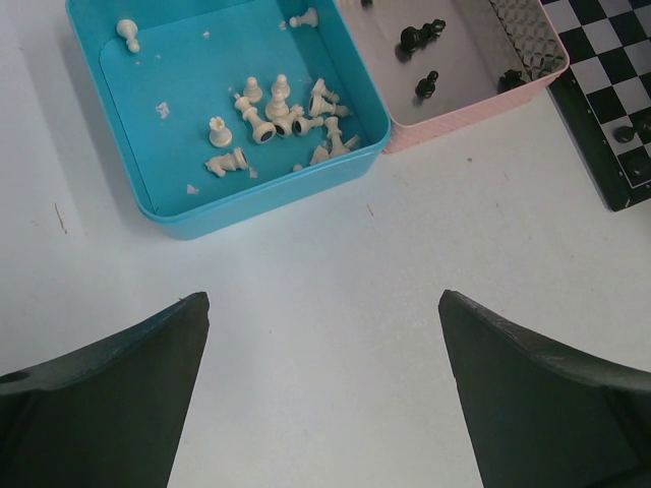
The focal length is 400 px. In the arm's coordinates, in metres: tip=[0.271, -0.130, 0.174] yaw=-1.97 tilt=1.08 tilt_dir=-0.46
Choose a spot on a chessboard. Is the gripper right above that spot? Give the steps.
Chessboard: pixel (602, 96)
Going straight down, the gripper lands at: (300, 311)
Offset right in the image ≈ 0.278 m
Offset up in the image ≈ 0.198 m
Image right, in the arm's axes = (cos(yaw), sin(yaw)) = (cos(-1.97), sin(-1.97)) = (-0.389, -0.921)
Image up, in the arm's axes = (-sin(yaw), cos(yaw)) = (0.921, -0.389)
Move = offset right × image right + offset up × image up = 0.278 × (-0.389, -0.921) + 0.198 × (0.921, -0.389) = (0.074, -0.333) m
New position = tip + move = (0.271, -0.130) + (0.074, -0.333) = (0.345, -0.463) m
Distance to move = √(0.074² + (-0.333)²) = 0.341 m
Lined up (within 0.02 m)? 0.341 ≥ 0.02, so no
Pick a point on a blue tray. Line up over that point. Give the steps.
Blue tray: pixel (197, 56)
Going straight down, the gripper lands at: (300, 311)
Offset right in the image ≈ -0.089 m
Offset up in the image ≈ 0.211 m
Image right, in the arm's axes = (cos(yaw), sin(yaw)) = (cos(-1.97), sin(-1.97)) = (-0.389, -0.921)
Image up, in the arm's axes = (-sin(yaw), cos(yaw)) = (0.921, -0.389)
Move = offset right × image right + offset up × image up = -0.089 × (-0.389, -0.921) + 0.211 × (0.921, -0.389) = (0.229, 0.000) m
New position = tip + move = (0.271, -0.130) + (0.229, 0.000) = (0.500, -0.130) m
Distance to move = √(0.229² + 0.000²) = 0.229 m
Lined up before moving (within 0.02 m)? 0.229 ≥ 0.02, so no
